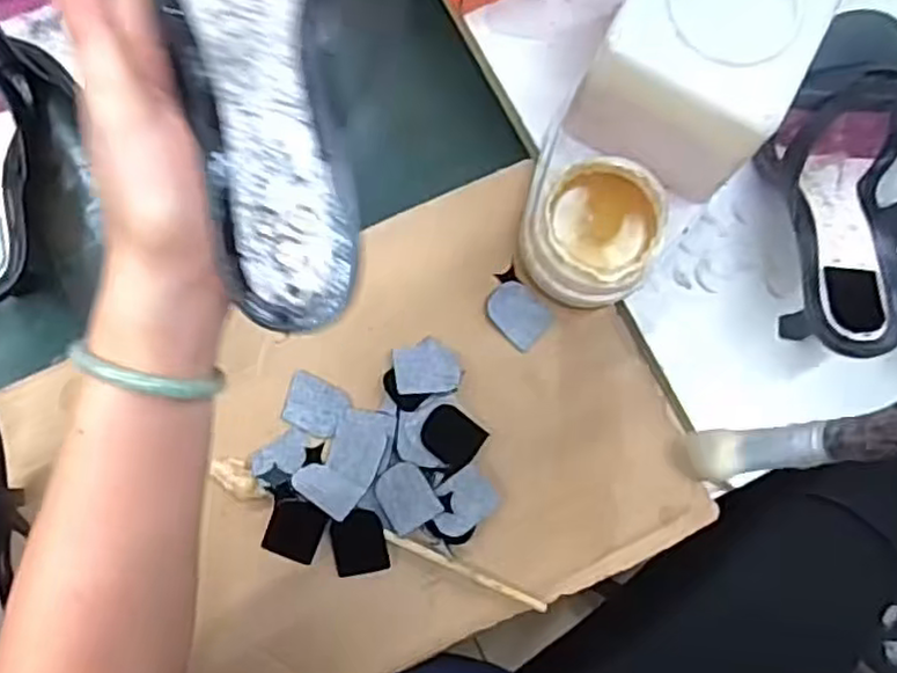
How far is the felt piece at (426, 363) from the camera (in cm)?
45.1
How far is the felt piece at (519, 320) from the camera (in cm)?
46.8
